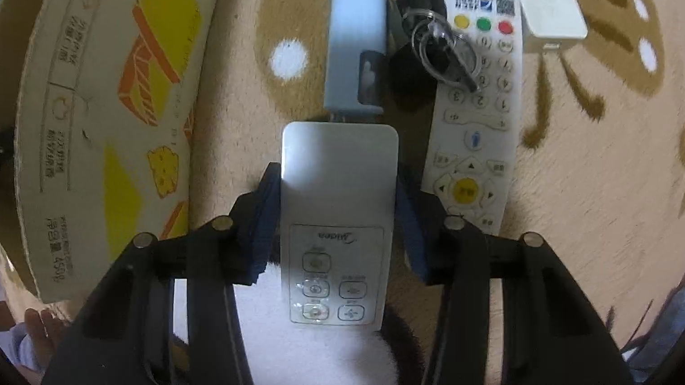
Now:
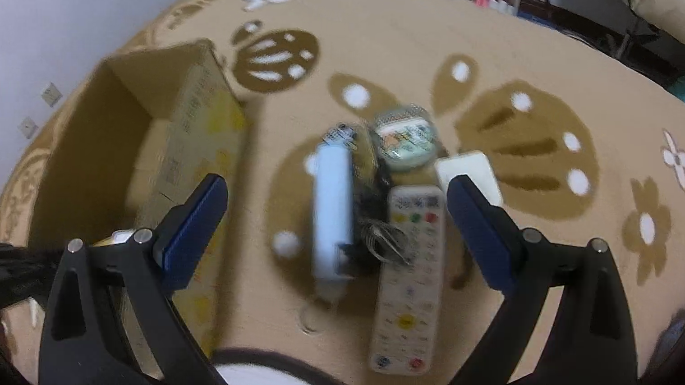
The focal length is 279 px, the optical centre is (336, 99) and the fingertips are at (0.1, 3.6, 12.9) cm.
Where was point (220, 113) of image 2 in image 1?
out of view
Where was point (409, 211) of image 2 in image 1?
[475, 13]
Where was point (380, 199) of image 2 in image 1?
out of view
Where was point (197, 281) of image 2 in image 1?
[155, 127]
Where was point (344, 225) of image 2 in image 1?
[375, 26]
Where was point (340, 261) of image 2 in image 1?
[367, 82]
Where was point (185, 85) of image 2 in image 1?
out of view
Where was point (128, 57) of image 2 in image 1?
out of view
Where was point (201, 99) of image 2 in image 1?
out of view
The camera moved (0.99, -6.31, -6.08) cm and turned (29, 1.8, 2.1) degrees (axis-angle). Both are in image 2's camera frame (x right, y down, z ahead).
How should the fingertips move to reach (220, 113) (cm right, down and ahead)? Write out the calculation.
Same point in image 1: out of view, so can't triangulate
Depth ≈ 22.0 cm
Right of the camera ≈ -9.7 cm
Down from the camera ≈ 1.2 cm
From the fingertips = (right, down, depth) - fingertips = (-9.7, 1.2, 22.0) - (0.1, 3.6, 12.9) = (-9.8, -2.4, 9.1) cm
Between the fingers? no
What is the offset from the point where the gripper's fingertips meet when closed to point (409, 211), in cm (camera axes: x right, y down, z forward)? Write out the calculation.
Same point in image 1: (475, 13)
Lens distortion: too large to triangulate
Depth ≈ 19.1 cm
Right of the camera ≈ 5.4 cm
Down from the camera ≈ 8.3 cm
From the fingertips = (right, down, depth) - fingertips = (5.4, 8.3, 19.1) - (0.1, 3.6, 12.9) = (5.3, 4.7, 6.2) cm
Between the fingers? no
